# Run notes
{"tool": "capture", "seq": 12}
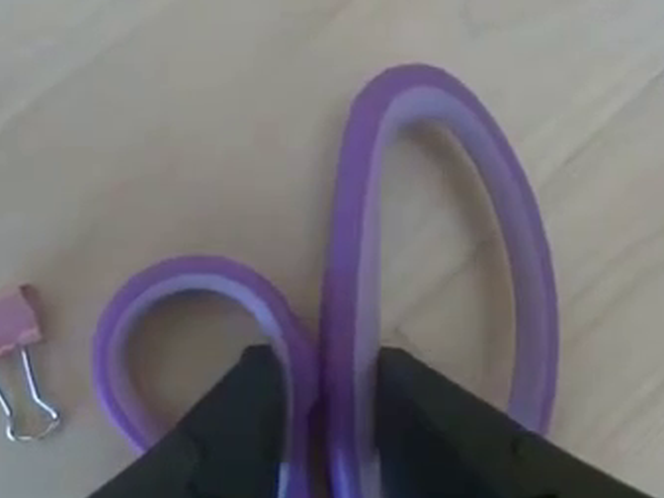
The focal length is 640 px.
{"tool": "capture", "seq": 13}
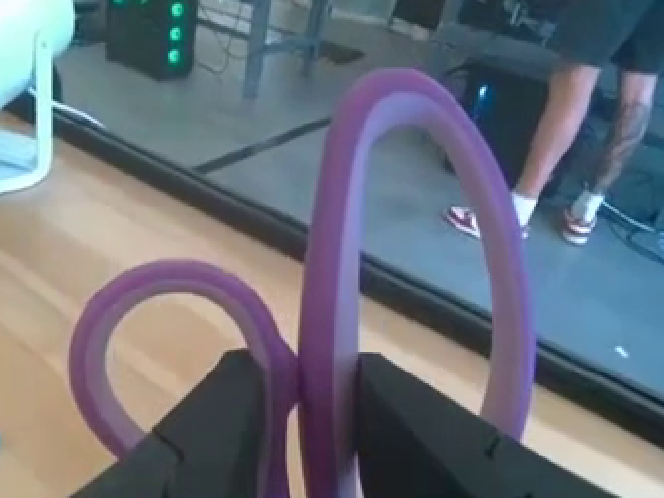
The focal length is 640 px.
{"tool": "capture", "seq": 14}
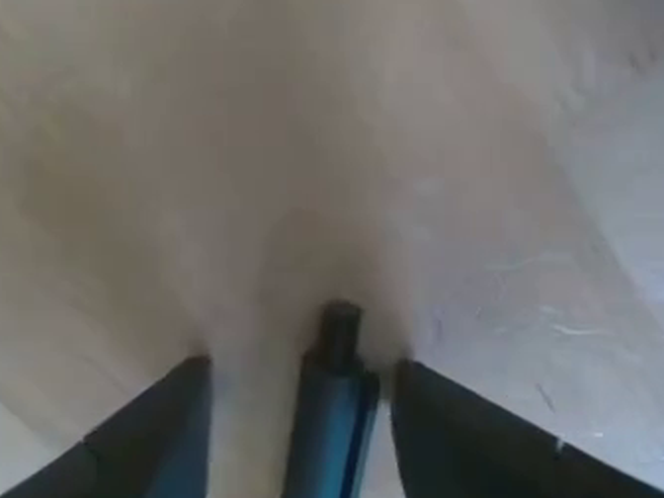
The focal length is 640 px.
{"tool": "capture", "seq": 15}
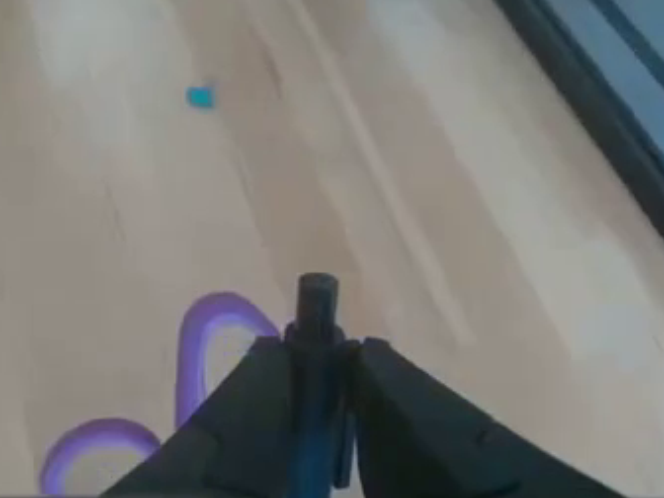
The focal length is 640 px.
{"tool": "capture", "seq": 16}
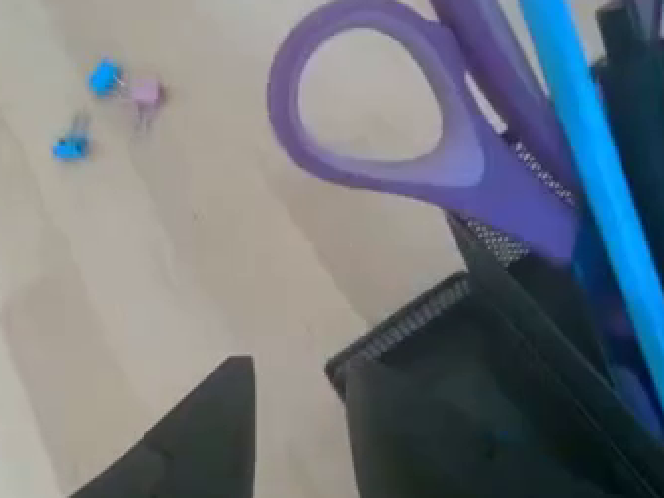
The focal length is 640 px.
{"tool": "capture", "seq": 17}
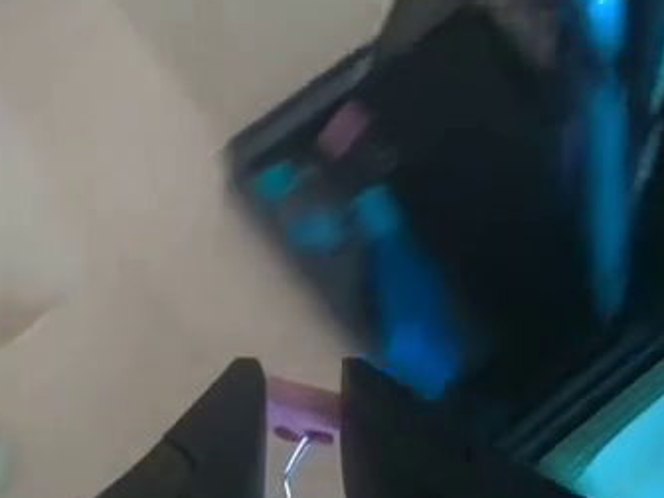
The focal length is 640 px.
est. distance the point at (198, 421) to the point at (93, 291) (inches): 5
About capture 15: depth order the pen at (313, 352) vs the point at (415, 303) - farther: point at (415, 303)
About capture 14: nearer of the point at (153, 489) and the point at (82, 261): point at (153, 489)
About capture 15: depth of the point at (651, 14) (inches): 82
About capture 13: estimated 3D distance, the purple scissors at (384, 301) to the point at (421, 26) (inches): 159
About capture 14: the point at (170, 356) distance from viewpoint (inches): 4
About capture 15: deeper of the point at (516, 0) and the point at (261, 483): point at (516, 0)
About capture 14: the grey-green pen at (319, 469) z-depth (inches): 4
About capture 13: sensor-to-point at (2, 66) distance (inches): 16
